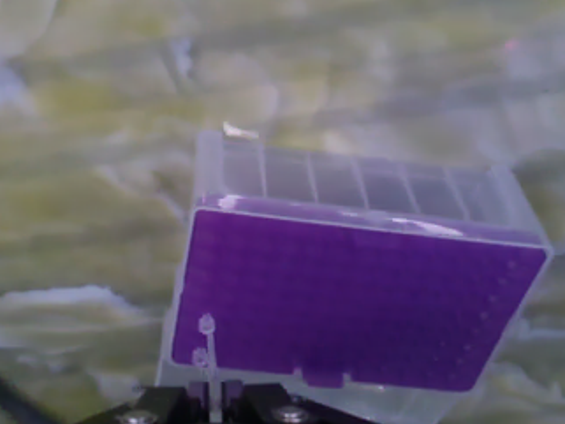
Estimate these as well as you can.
[request] Work out how far the spot at column 64, row 69 is from the spot at column 472, row 80. In cm, please.
[reply] 14.2 cm
[request] i need the depth for the spot at column 342, row 80
In cm, please.
[reply] 27.7 cm
[request] Locate the purple grid with one point. (Use "missing" if it's out of view.)
[reply] column 345, row 299
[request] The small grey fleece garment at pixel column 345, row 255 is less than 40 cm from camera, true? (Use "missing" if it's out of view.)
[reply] missing
